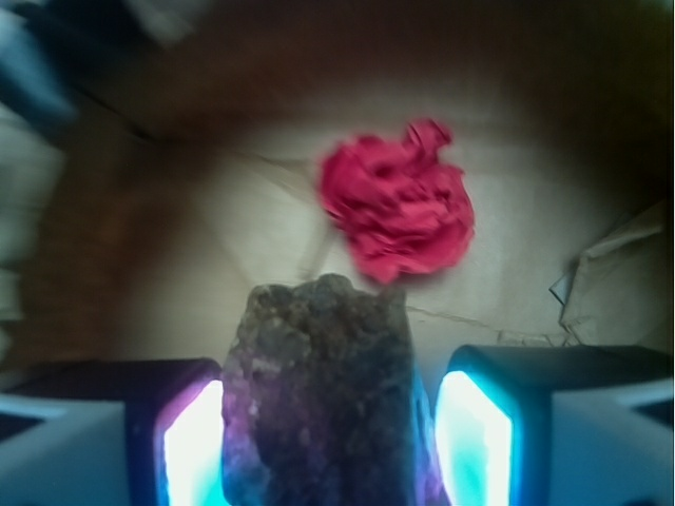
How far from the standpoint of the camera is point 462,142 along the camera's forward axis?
0.152 metres

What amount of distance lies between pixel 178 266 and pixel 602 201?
194 mm

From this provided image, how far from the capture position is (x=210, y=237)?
0.535 feet

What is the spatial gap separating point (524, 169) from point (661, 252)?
2.79 inches

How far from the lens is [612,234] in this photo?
14.1cm

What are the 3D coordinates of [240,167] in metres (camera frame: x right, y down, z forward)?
(-0.038, -0.043, 0.164)

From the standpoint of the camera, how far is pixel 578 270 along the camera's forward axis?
5.58 inches

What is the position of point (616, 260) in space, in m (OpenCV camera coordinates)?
(0.127, 0.001, 0.140)

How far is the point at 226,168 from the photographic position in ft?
0.540

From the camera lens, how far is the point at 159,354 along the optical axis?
6.30 inches

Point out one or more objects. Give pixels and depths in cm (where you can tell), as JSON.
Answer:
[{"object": "rock", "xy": [322, 369]}, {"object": "red ball", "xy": [400, 214], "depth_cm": 11.9}]

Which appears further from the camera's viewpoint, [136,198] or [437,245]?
[136,198]

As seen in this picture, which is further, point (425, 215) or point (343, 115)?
point (343, 115)

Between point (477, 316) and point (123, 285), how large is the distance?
0.163m

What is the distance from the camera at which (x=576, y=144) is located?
14.6cm

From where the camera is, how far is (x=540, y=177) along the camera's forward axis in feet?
0.485
